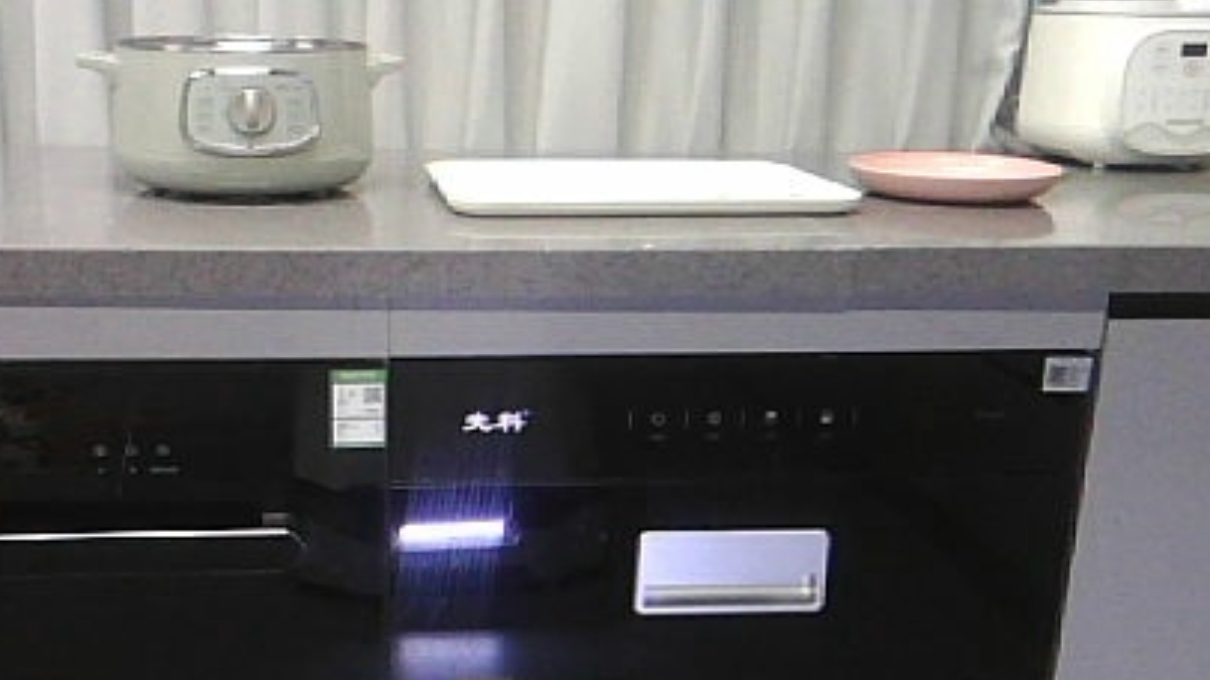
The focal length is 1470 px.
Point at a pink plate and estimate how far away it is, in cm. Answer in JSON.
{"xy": [937, 177], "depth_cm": 134.9}
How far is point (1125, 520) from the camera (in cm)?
126.2
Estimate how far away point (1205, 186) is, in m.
1.512
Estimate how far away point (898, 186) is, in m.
1.378
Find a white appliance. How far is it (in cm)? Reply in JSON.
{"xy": [1134, 76], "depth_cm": 157.2}
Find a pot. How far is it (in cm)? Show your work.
Location: (254, 117)
Edges: (111, 116), (368, 116)
Size in the image = 368 − 111 = 257 px
Actual size ≈ 23.2 cm
Distance = focal length × actual size / size in the image = 1470 × 23.2 / 257 = 132.7 cm
